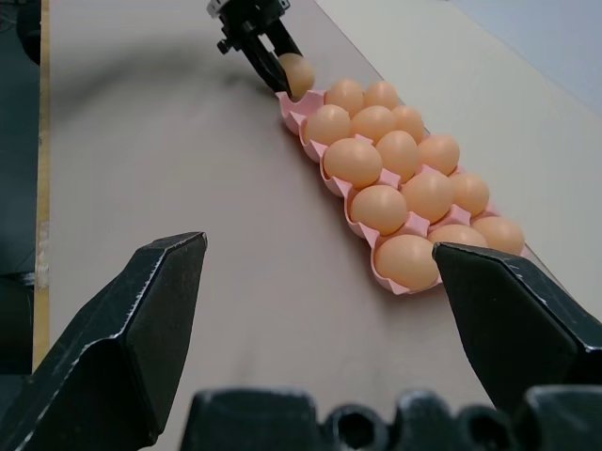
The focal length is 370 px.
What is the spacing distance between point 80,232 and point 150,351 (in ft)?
0.735

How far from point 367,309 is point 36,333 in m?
0.200

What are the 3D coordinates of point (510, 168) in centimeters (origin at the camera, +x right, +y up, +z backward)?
(25.0, 6.5, -42.9)

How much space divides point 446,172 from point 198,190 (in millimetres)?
220

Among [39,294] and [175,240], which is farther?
[39,294]

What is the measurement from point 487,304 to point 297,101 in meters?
0.337

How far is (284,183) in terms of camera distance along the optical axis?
0.325 m

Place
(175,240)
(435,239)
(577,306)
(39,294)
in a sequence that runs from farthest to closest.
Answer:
(435,239), (39,294), (175,240), (577,306)

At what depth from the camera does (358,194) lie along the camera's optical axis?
0.919 feet

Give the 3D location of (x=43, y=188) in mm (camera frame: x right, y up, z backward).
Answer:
(-183, 26, -269)

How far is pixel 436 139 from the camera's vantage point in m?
0.342

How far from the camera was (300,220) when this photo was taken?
30.1cm

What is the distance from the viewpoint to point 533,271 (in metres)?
0.072

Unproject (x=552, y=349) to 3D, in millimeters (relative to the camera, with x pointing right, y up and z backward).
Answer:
(43, -21, -61)

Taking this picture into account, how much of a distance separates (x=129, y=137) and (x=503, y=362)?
328mm

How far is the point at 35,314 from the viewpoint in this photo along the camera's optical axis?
0.209 metres

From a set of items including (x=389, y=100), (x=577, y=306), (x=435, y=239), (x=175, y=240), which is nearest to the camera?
(x=577, y=306)

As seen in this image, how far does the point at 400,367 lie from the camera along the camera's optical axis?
23.2 centimetres

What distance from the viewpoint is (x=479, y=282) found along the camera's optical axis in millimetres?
82

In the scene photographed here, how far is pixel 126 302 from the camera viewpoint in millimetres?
63

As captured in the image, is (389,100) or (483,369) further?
(389,100)

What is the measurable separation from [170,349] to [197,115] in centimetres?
32.5
